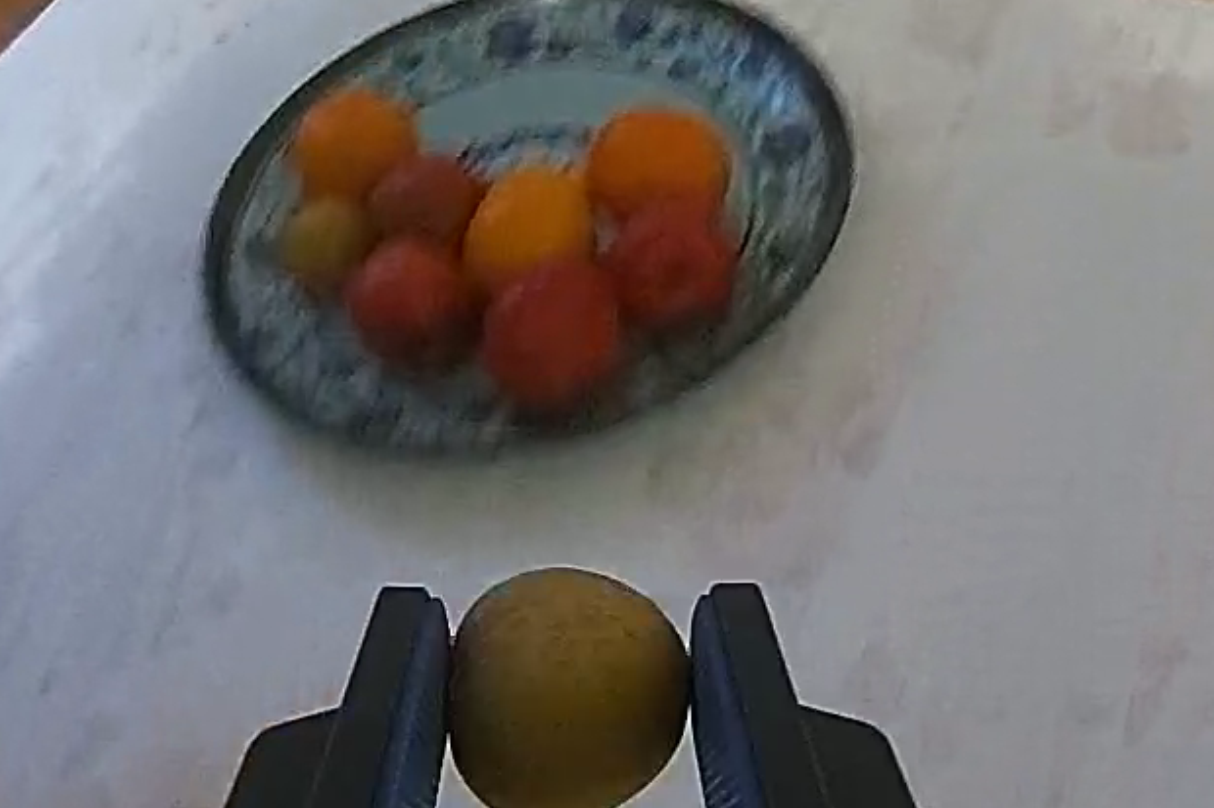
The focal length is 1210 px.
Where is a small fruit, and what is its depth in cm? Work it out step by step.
Position in the image: (557, 335)
Edges: (488, 372), (617, 307)
Size in the image = √((617 - 488)² + (372 - 307)²) = 144 px
Physical size ≈ 3.2 cm
Distance = focal length × physical size / size in the image = 1210 × 3.2 / 144 = 26.9 cm
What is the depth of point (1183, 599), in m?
0.219
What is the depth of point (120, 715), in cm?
25.4
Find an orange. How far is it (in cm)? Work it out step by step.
Position in the image: (535, 212)
Edges: (465, 246), (589, 197)
Size in the image = √((589 - 465)² + (246 - 197)²) = 133 px
Physical size ≈ 3.2 cm
Distance = focal length × physical size / size in the image = 1210 × 3.2 / 133 = 29.1 cm
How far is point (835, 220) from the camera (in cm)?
28.0
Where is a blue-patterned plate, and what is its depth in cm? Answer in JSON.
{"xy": [513, 71], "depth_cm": 36.3}
